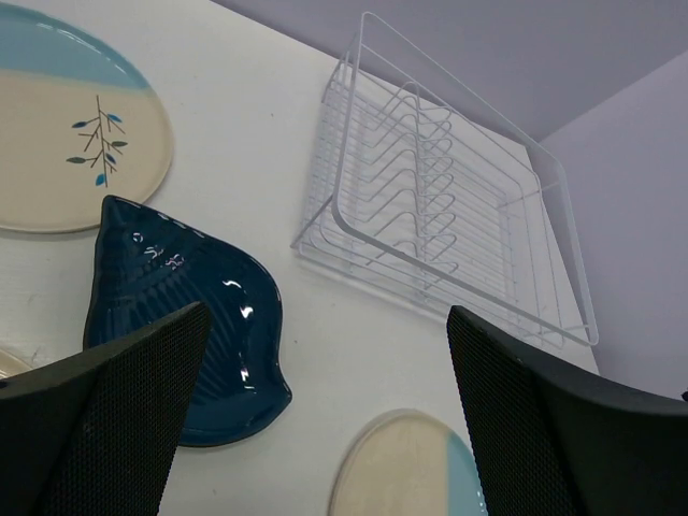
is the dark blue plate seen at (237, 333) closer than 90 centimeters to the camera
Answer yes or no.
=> yes
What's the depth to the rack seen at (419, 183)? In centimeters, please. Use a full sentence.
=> From the viewpoint of this photo, the rack seen at (419, 183) is 60.7 centimeters away.
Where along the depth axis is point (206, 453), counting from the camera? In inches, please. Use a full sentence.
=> Point (206, 453) appears at a camera distance of 12.8 inches.
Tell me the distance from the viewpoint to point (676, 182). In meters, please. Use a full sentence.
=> Looking through the camera, point (676, 182) is about 0.685 meters away.
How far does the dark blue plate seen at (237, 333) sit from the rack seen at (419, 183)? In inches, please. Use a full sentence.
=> As the crow flies, the rack seen at (419, 183) to the dark blue plate seen at (237, 333) is 14.5 inches.
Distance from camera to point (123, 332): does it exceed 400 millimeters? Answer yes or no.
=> no
